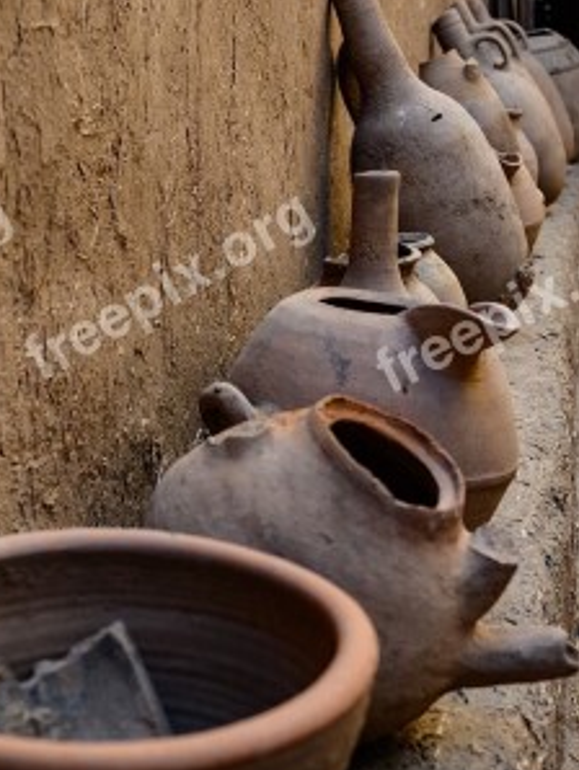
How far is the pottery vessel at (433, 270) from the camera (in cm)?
309.8
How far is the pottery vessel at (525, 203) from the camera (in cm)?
484.8
